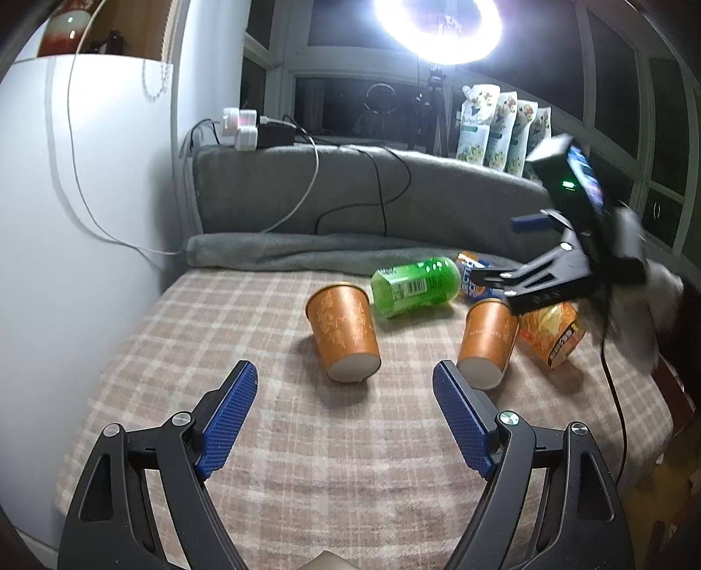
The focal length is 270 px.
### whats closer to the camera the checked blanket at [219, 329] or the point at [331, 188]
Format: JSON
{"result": "checked blanket at [219, 329]"}

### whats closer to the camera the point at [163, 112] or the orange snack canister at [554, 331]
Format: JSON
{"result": "orange snack canister at [554, 331]"}

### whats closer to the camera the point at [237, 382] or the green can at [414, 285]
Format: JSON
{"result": "point at [237, 382]"}

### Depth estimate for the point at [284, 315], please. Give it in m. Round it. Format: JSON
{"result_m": 0.34}

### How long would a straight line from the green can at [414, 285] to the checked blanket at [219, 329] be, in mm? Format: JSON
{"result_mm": 249}

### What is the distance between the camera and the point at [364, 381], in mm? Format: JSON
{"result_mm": 261}

